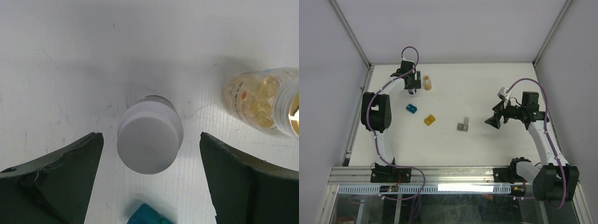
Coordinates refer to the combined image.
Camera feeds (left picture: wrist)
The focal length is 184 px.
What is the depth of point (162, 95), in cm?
19.5
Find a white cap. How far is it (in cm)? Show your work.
Location: (149, 140)
Edge pixels: (132, 105), (166, 168)
Apparent size = √((166 − 132)² + (168 − 105)²) = 72 px
Actual size ≈ 4.8 cm
Distance from the camera = focal length × actual size / apparent size = 184 × 4.8 / 72 = 12.3 cm
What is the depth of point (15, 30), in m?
0.194
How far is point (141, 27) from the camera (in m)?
0.184
